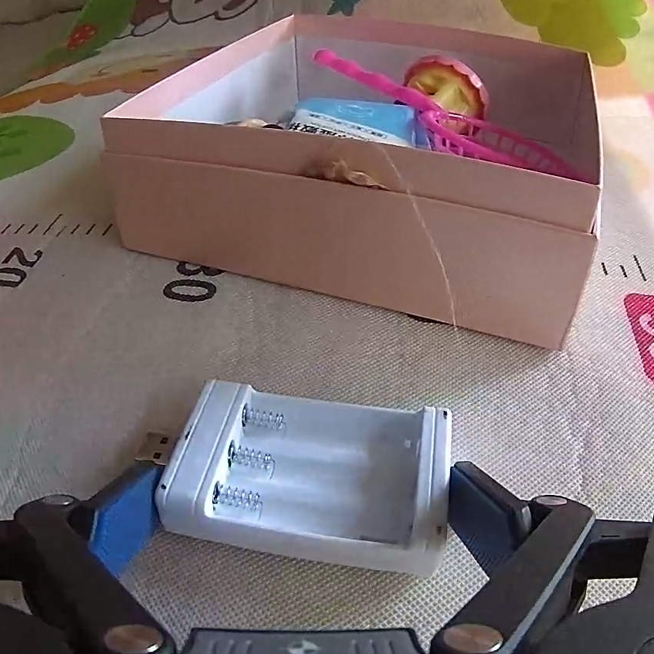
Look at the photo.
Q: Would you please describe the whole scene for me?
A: A two-jawed gripper reaches in from the bottom of the view, with its jaws on either side of a white plastic battery holder with metal springs. Behind it, a pale pink box holds a bright pink plastic item, a blue and white packet and other small things. Everything rests on a pale, woven-looking mat printed with numbers, ruler marks and colourful pictures.
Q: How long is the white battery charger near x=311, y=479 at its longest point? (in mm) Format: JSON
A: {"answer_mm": 67}
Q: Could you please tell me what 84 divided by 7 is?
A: It's 12.
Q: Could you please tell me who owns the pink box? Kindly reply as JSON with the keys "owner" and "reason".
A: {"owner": null, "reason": "The photo can't show who owns the box."}
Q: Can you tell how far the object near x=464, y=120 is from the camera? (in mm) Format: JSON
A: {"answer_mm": 276}
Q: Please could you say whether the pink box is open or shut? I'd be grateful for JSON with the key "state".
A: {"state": "open"}
